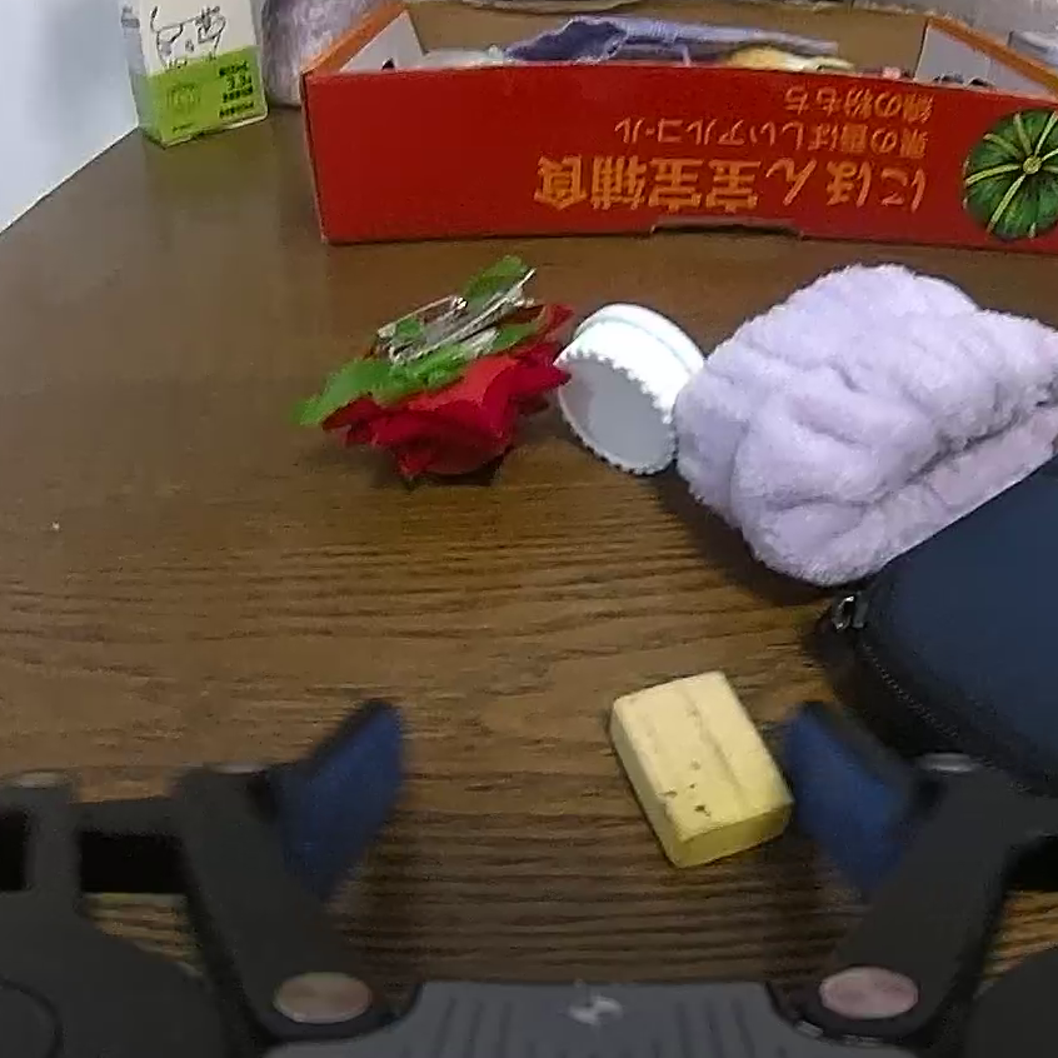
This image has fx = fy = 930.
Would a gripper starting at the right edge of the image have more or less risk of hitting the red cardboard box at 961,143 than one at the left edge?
more
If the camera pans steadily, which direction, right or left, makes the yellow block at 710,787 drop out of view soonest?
left
